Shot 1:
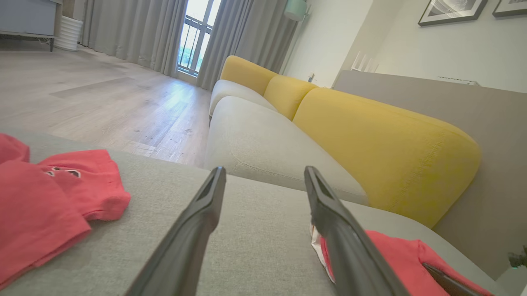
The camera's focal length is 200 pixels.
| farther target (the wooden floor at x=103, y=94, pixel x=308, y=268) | wooden floor at x=103, y=94 |
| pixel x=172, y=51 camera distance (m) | 3.11 |
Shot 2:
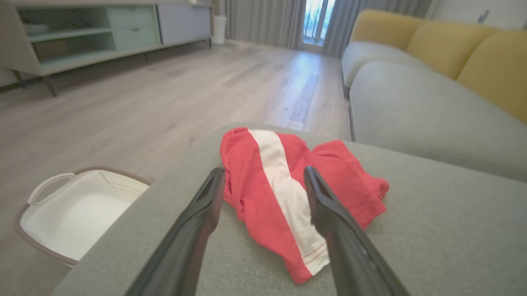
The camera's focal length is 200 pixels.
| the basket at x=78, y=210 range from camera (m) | 0.54 |
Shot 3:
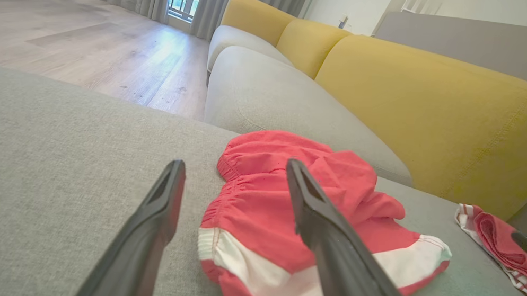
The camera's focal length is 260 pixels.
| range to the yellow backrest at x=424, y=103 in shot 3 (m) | 0.88 |
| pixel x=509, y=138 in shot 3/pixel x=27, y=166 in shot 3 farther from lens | pixel x=509, y=138 in shot 3 |
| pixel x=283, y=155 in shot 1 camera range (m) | 0.68 |
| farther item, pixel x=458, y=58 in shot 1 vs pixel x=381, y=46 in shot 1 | pixel x=381, y=46 in shot 1 |
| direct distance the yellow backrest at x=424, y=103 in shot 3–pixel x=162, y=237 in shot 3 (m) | 0.98 |
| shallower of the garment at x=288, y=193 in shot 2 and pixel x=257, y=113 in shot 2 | garment at x=288, y=193 in shot 2 |
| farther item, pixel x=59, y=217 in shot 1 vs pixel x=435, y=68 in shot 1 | pixel x=435, y=68 in shot 1 |
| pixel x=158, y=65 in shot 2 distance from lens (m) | 1.87 |
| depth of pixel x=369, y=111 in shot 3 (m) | 1.11 |
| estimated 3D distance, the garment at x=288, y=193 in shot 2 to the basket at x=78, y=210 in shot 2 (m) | 0.63 |
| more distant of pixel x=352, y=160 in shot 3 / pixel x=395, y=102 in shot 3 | pixel x=395, y=102 in shot 3 |
